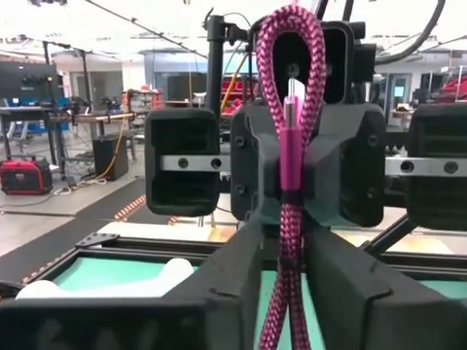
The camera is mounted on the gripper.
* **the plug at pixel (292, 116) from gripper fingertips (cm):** 4.0
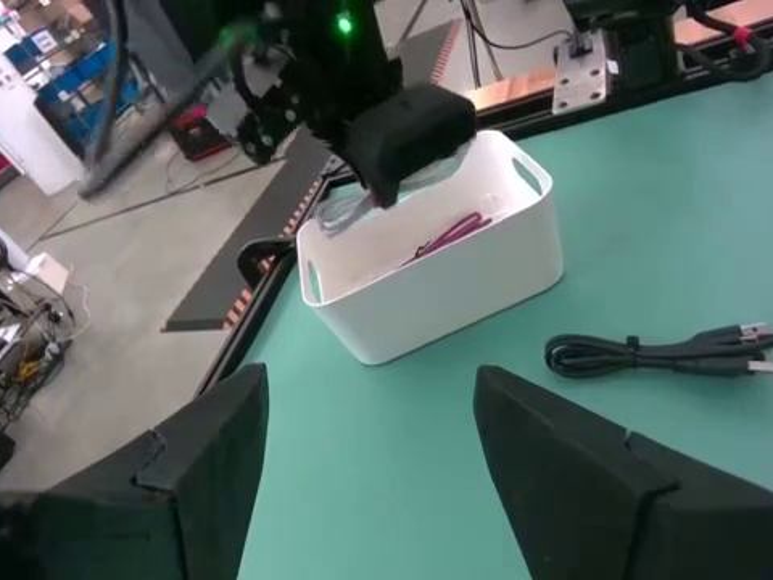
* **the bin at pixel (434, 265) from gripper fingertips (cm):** 26.4
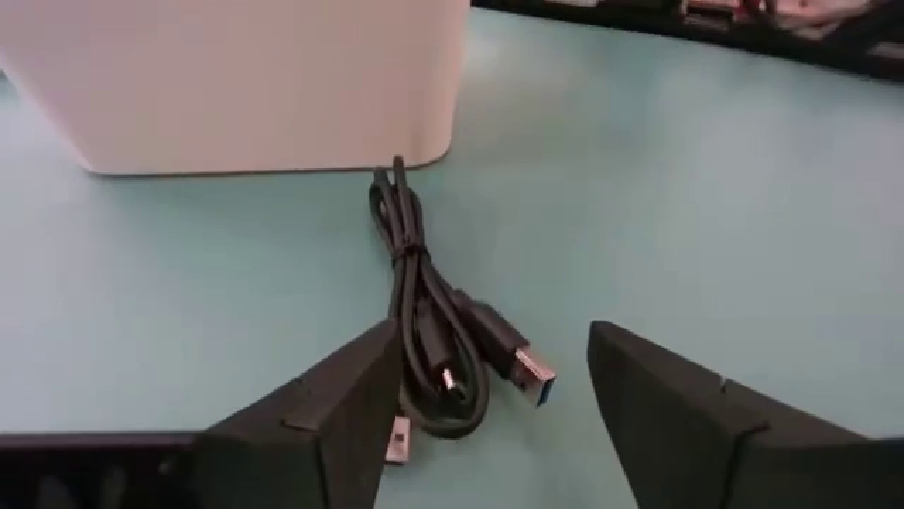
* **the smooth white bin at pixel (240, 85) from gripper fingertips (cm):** 14.8
